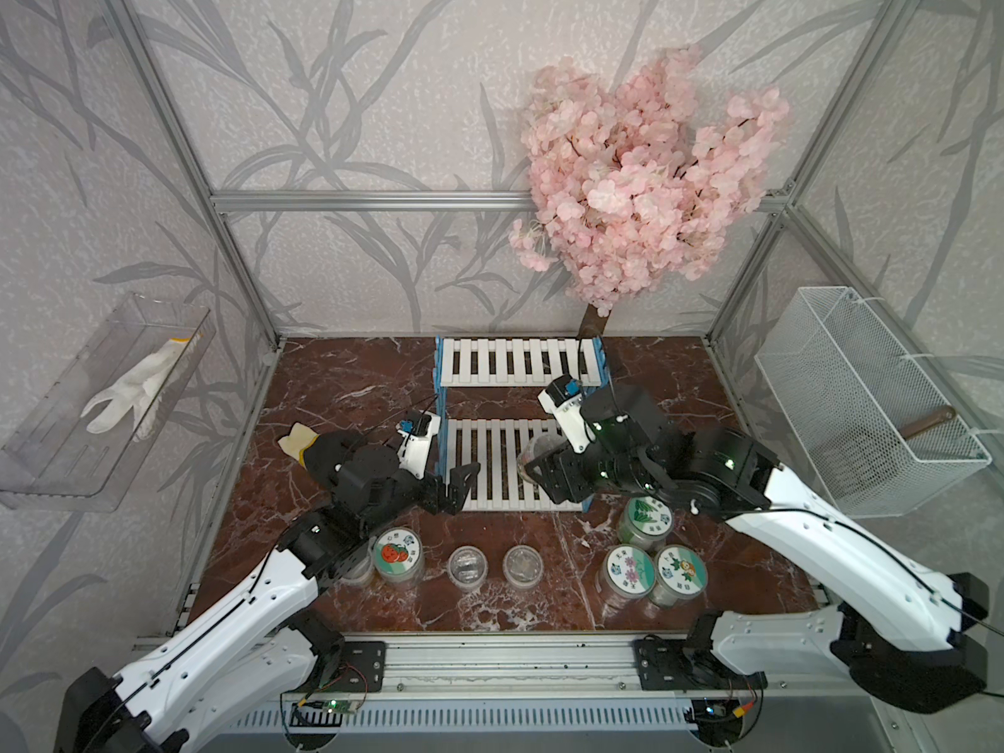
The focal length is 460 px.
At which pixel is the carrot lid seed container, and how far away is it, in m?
(681, 571), 0.768 m
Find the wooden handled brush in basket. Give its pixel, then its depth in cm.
(948, 413), 62.9 cm
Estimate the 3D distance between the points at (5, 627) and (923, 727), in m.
1.282
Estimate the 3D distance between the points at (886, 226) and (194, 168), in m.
1.238
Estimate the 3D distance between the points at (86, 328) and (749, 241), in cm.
127.8
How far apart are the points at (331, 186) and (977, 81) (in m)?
1.032
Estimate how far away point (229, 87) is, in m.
0.813
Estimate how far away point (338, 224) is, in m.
1.027
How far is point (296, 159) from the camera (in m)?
0.916
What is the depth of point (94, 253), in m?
0.698
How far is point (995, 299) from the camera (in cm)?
61.0
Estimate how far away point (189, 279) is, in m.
0.929
